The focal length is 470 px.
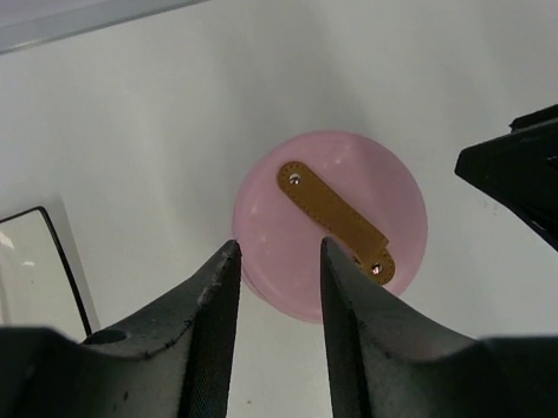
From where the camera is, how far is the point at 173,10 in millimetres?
432

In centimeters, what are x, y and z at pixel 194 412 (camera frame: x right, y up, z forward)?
(-1.3, -3.2, 7.4)

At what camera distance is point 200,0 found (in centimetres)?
43.7

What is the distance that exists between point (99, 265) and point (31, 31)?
8.79 inches

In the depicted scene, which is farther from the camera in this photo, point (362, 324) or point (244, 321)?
point (244, 321)

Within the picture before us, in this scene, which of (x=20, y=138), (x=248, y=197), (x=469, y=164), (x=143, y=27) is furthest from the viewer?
(x=143, y=27)

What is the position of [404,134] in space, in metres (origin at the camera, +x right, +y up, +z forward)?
(0.119, 0.071, 0.434)

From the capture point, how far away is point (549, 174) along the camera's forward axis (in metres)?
0.160

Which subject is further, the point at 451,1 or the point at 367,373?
the point at 451,1

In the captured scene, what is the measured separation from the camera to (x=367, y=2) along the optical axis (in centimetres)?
45.3

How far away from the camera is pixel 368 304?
9.3cm

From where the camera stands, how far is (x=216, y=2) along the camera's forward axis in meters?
0.435

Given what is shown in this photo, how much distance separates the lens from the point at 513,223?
0.430 metres

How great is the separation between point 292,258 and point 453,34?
13.44 inches

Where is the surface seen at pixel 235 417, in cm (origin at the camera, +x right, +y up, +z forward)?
(-3.5, -16.7, 37.7)

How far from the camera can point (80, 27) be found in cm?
41.8

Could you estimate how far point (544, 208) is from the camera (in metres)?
0.168

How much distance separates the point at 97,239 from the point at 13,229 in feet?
0.206

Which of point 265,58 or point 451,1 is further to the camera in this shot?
point 451,1

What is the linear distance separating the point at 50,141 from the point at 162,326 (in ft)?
1.214

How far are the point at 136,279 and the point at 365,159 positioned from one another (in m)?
0.228

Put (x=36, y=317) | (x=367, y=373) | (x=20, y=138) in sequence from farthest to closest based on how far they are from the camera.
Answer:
1. (x=20, y=138)
2. (x=36, y=317)
3. (x=367, y=373)

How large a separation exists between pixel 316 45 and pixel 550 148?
320 millimetres
